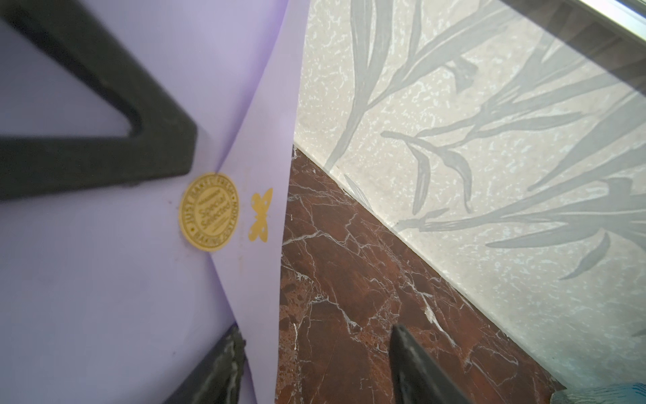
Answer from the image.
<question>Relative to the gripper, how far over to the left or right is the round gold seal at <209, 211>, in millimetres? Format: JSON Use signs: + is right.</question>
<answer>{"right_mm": -37}</answer>
